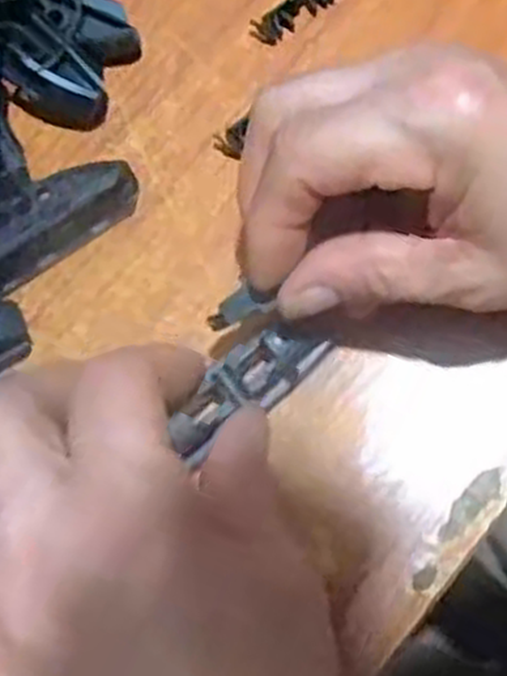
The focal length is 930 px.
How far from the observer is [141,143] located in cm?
33.6

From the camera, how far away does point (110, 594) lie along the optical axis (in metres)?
0.223

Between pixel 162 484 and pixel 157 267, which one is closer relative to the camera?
pixel 162 484

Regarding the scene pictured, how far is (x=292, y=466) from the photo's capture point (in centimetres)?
30.2

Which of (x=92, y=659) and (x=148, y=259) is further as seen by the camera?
(x=148, y=259)

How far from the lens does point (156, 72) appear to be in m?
0.340

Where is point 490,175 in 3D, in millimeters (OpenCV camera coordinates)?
(60, -41, 229)

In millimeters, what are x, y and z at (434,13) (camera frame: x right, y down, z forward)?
(68, -122, 334)

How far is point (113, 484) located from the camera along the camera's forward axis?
22.7 centimetres

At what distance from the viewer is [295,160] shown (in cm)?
23.8

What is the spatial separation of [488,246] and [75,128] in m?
0.168

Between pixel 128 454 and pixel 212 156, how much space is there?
0.451 ft

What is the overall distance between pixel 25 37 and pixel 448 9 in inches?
6.10

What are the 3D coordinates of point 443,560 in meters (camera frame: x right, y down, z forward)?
(0.059, 0.067, 0.293)

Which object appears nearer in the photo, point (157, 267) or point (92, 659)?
point (92, 659)

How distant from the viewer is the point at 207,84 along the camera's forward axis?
0.337 metres

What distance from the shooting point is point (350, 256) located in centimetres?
26.3

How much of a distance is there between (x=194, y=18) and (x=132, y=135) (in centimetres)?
5.2

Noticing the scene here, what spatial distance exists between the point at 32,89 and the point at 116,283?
74 mm

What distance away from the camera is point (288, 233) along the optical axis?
255 mm

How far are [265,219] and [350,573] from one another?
113 millimetres
